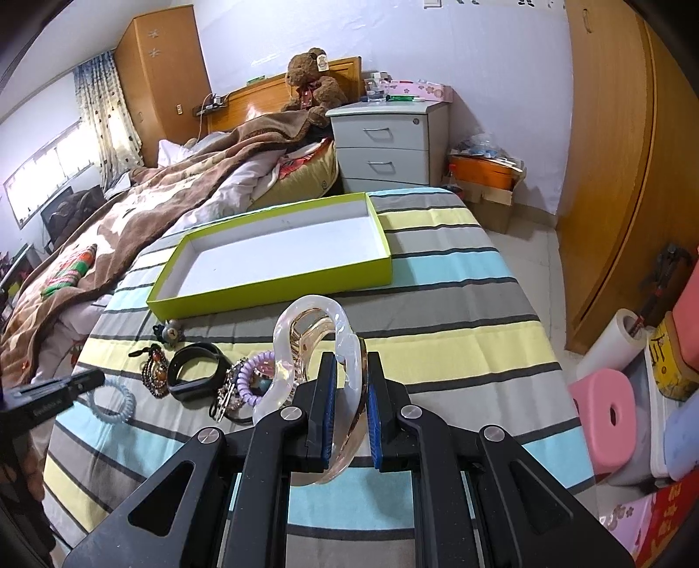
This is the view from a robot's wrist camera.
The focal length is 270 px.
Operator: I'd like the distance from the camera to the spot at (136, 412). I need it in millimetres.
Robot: 183 millimetres
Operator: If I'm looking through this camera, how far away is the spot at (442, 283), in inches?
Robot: 9.8 inches
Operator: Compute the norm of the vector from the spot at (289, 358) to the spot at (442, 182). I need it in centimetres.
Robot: 114.2 centimetres
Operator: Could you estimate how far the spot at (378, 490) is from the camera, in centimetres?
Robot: 13.3 centimetres
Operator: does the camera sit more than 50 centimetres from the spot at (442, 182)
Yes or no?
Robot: yes
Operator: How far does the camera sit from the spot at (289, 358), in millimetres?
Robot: 117 millimetres
